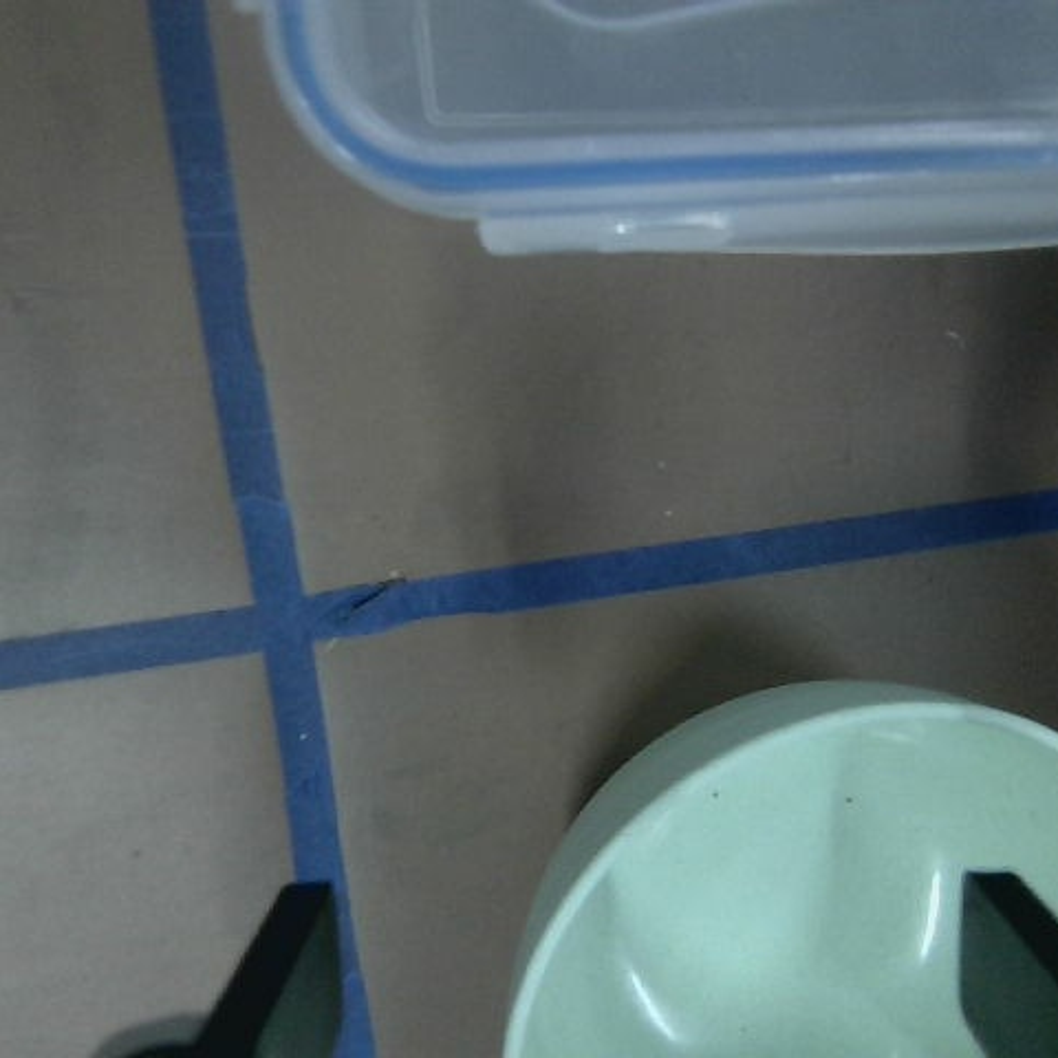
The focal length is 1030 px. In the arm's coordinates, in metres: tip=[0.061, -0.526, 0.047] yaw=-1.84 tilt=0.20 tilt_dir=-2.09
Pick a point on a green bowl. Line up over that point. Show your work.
Green bowl: pixel (750, 893)
Spot straight below the gripper: (561, 745)
Offset right in the image ~ 0.044 m
Offset up in the image ~ -0.040 m
Image right, in the arm's axes = (cos(yaw), sin(yaw)) = (cos(-1.84), sin(-1.84)) = (-0.266, -0.964)
Image up, in the arm's axes = (-sin(yaw), cos(yaw)) = (0.964, -0.266)
Move = offset right * image right + offset up * image up = 0.044 * (-0.266, -0.964) + (-0.040) * (0.964, -0.266) = (-0.050, -0.032) m
Goal = tip + move = (0.061, -0.526) + (-0.050, -0.032) = (0.011, -0.558) m
Distance to move = sqrt((-0.050)**2 + (-0.032)**2) = 0.059 m
Lined up to begin with (within 0.02 m)? 0.059 >= 0.02, so no
